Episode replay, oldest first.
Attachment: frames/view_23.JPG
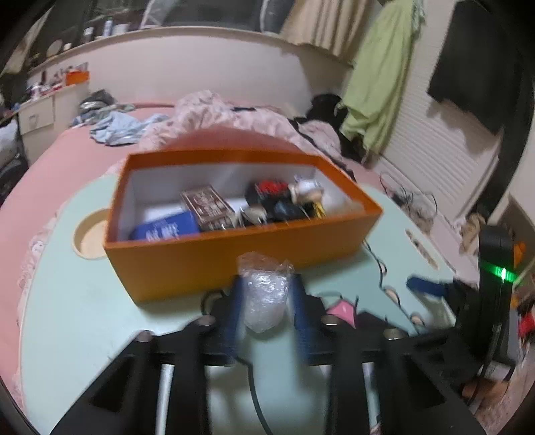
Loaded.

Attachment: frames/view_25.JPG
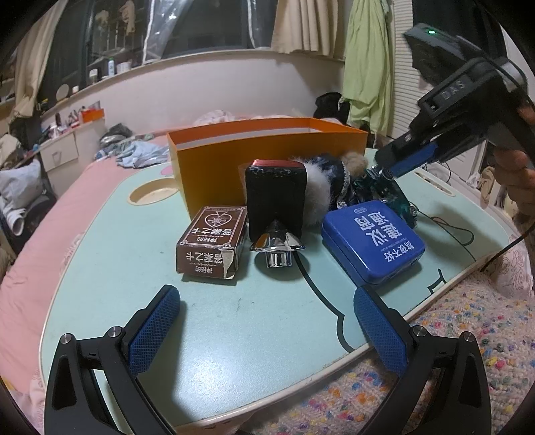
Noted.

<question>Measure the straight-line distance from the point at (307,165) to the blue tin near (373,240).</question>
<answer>7.8 cm.</answer>
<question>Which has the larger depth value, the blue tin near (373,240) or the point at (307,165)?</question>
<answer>The point at (307,165).</answer>
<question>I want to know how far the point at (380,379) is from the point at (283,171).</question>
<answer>13.4 cm.</answer>
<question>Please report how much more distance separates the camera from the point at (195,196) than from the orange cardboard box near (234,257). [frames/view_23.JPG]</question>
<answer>7.5 cm.</answer>
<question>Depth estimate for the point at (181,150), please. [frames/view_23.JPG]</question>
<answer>18.9 cm.</answer>
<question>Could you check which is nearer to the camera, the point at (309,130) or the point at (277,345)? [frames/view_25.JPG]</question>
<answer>The point at (277,345).</answer>
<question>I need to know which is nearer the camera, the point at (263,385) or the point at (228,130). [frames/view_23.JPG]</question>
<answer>The point at (263,385).</answer>
